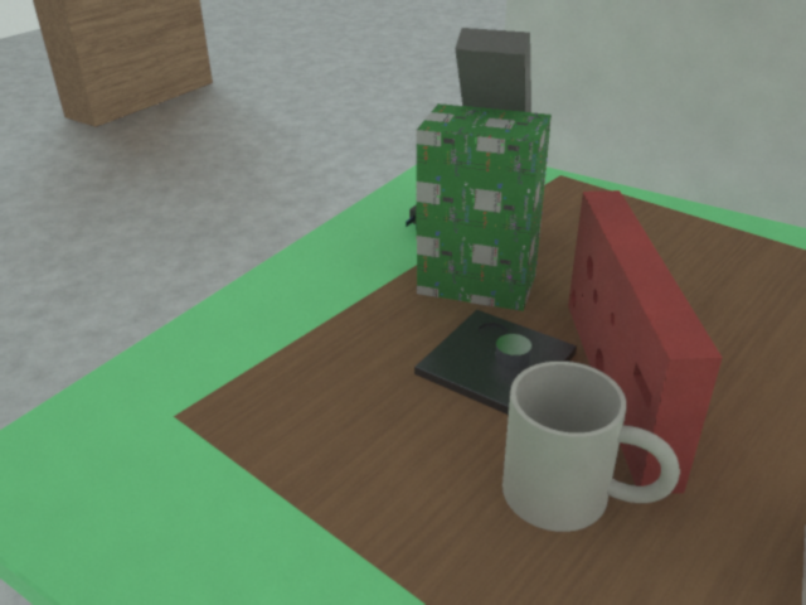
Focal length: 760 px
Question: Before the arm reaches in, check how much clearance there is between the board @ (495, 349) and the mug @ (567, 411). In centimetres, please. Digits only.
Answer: 3.3

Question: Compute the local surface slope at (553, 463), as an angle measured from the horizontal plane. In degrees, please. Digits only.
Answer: 90

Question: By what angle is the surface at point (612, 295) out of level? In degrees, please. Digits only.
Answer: 90

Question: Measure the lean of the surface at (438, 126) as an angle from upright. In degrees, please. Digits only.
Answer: 89

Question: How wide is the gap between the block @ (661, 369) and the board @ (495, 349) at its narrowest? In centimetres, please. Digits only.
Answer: 0.8

